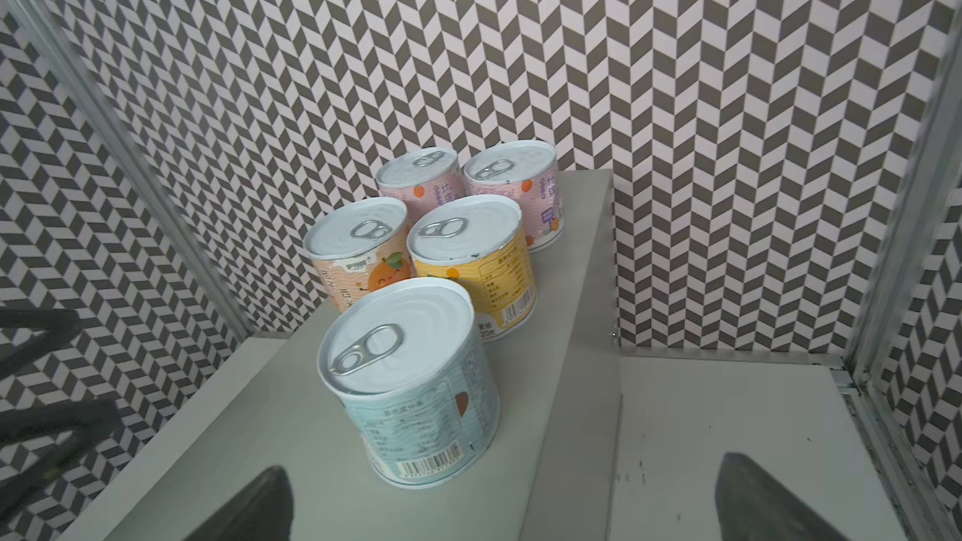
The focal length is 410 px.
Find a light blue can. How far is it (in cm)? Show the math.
Location: (404, 365)
Endpoints: (352, 419), (481, 345)
Size in pixels = √((481 − 352)² + (419 − 345)²) = 149 px
Real size ≈ 6.2 cm
Depth = focal length × real size / size in pixels = 410 × 6.2 / 149 = 17.1 cm
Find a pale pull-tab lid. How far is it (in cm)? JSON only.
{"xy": [358, 355], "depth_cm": 18.6}
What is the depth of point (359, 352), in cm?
18.8
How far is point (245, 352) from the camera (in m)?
0.896
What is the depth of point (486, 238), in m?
0.242
